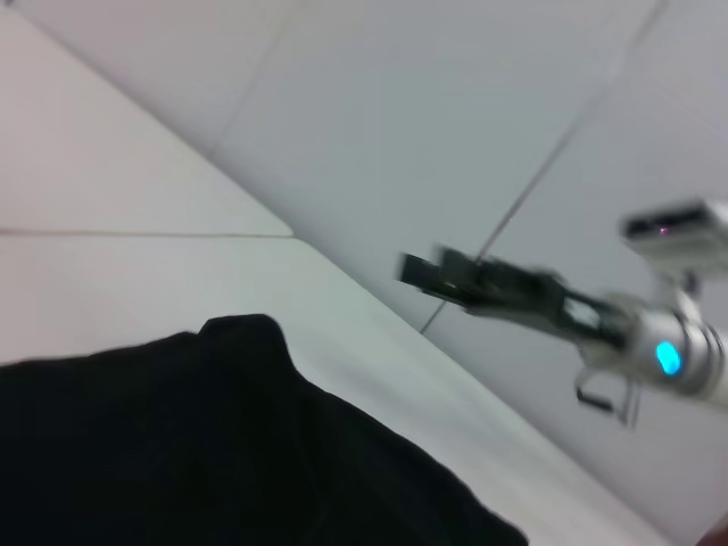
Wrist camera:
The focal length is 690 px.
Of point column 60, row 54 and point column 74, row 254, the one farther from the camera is point column 60, row 54.
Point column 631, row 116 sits 72.5 cm from the camera.
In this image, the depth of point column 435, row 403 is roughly 65.5 cm.
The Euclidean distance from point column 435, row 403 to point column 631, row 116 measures 36.2 cm.
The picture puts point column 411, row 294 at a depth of 81.9 cm.
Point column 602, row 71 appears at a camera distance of 72.9 cm.
